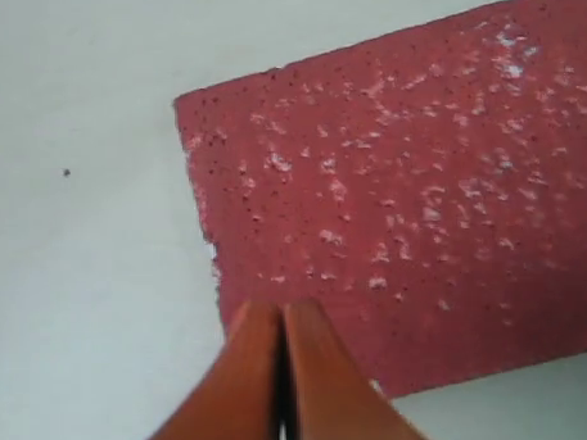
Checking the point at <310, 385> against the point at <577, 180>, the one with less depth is the point at <310, 385>.
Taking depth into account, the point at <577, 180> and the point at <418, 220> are 0.052 metres apart.
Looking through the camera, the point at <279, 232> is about 0.218 metres away.
